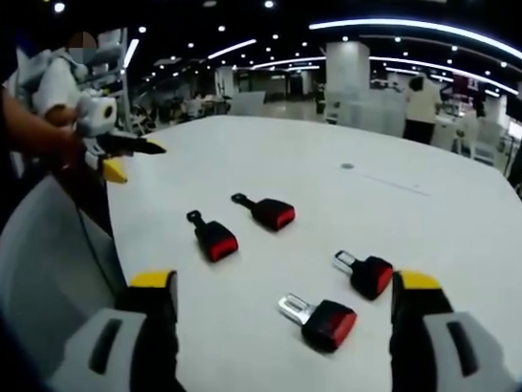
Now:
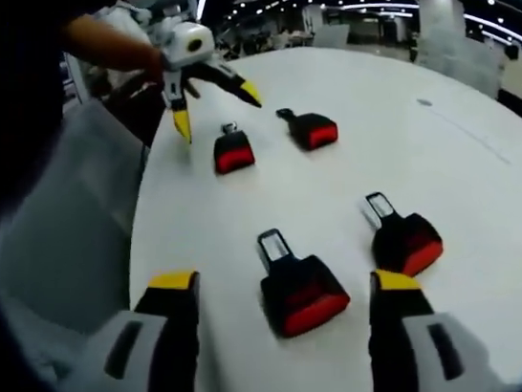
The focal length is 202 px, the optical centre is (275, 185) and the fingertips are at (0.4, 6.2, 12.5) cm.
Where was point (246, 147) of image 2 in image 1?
[230, 237]
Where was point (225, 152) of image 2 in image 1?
[214, 243]
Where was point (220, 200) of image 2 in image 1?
[224, 284]
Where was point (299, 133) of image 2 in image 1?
[263, 217]
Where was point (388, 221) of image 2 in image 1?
[355, 267]
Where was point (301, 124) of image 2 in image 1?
[263, 210]
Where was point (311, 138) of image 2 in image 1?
[277, 221]
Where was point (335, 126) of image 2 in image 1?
[292, 209]
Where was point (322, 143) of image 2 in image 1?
[285, 223]
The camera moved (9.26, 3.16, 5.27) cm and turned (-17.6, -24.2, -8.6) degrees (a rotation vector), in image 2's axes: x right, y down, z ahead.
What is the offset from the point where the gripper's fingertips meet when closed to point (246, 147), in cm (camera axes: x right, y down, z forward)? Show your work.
Same point in image 1: (230, 237)
Lens distortion: small
With the camera's turn undone = (230, 237) rotated by (17.6, 24.2, 8.6) degrees = (315, 172)
Disparity in x = 315 - 246 = 69 px
Pixels from centre = 315 - 275 = 40 px
Depth = (focal length · move right - pixels from centre · move ahead) / disparity = (202 · 9.26 - 40 · 5.27) / 69 = (1870.52 - 210.8) / 69 = 1659.72 / 69 = 24.1 cm
Right of the camera ≈ -3.6 cm
Down from the camera ≈ -4.6 cm
Offset = (right, down, depth) - fingertips = (-3.6, -4.6, 24.1) - (0.4, 6.2, 12.5) = (-4.0, -10.8, 11.6) cm
Between the fingers? no
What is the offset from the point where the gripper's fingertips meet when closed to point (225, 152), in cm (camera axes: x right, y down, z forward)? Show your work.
Same point in image 1: (214, 243)
Lens distortion: small
With the camera's turn undone = (214, 243) rotated by (17.6, 24.2, 8.6) degrees = (299, 175)
Disparity in x = 299 - 225 = 74 px
Pixels from centre = 299 - 275 = 24 px
Depth = (focal length · move right - pixels from centre · move ahead) / disparity = (202 · 9.26 - 24 · 5.27) / 74 = (1870.52 - 126.48) / 74 = 1744.04 / 74 = 23.6 cm
Right of the camera ≈ -6.1 cm
Down from the camera ≈ -3.9 cm
Offset = (right, down, depth) - fingertips = (-6.1, -3.9, 23.6) - (0.4, 6.2, 12.5) = (-6.5, -10.1, 11.1) cm
Between the fingers? no
